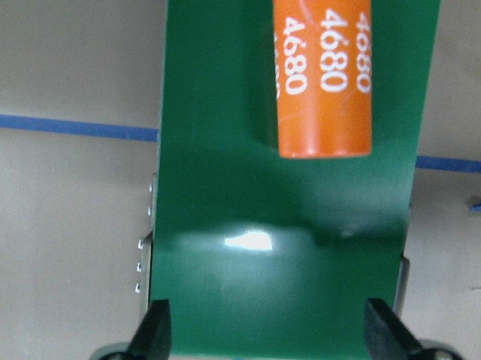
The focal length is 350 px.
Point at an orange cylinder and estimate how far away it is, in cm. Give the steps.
Position in the image: (321, 35)
Edges: (276, 79), (371, 77)
Span in the image = √((371 - 276)² + (79 - 77)²) = 95 px
Real span ≈ 4.6 cm
Distance from the camera = focal length · real span / span in the image = 350 · 4.6 / 95 = 16.9 cm
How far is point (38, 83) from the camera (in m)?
0.26
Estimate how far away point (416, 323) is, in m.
0.30
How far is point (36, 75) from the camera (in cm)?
26.1
